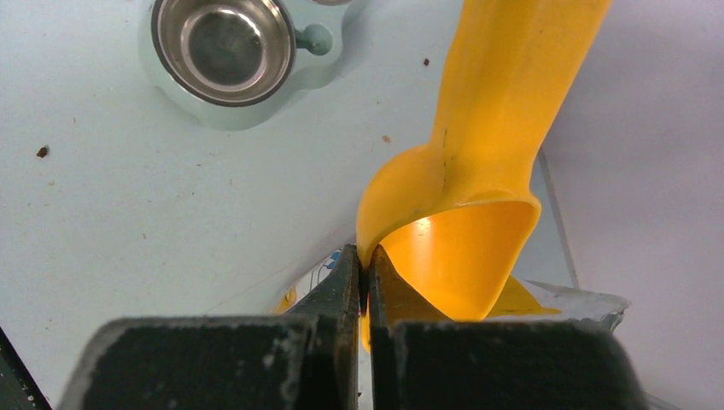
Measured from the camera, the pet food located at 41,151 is 34.5 cm away.
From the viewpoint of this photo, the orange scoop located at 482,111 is 8.8 cm away.
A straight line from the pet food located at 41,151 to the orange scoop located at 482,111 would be 42.4 cm long.
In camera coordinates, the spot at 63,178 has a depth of 35.4 cm.
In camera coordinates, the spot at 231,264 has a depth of 42.0 cm.
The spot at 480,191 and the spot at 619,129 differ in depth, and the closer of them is the spot at 480,191.
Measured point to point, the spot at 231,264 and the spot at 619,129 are 53.6 cm apart.
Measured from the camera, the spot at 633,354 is 63.6 cm away.
